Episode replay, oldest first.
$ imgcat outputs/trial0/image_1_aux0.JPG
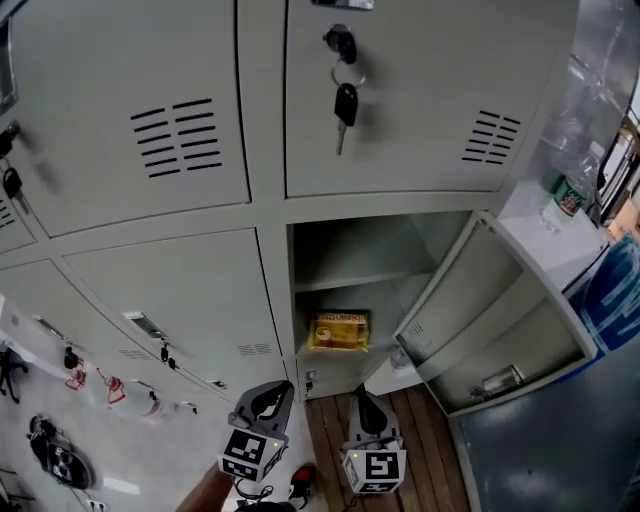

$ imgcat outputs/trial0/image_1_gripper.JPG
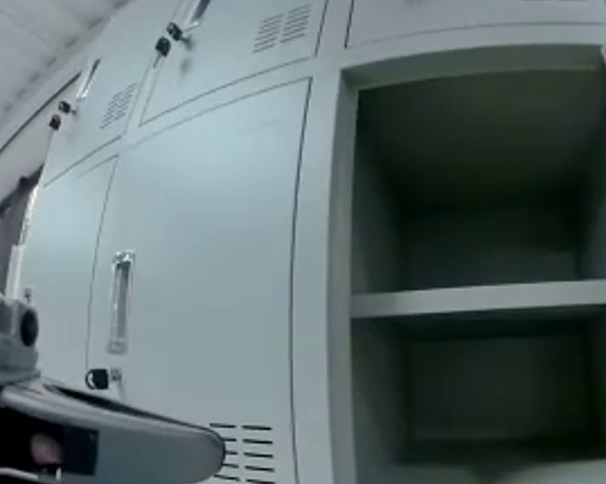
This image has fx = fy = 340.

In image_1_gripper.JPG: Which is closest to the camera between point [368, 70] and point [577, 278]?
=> Point [368, 70]
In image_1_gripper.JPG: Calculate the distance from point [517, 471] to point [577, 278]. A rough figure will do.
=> 36 centimeters
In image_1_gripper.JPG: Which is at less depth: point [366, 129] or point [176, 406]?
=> Point [176, 406]
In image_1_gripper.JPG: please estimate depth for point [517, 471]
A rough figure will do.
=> 30 centimeters
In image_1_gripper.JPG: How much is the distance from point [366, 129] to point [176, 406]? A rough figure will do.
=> 36 centimeters
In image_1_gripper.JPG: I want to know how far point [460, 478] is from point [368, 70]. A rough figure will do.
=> 47 centimeters
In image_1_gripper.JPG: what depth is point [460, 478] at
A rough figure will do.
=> 32 centimeters
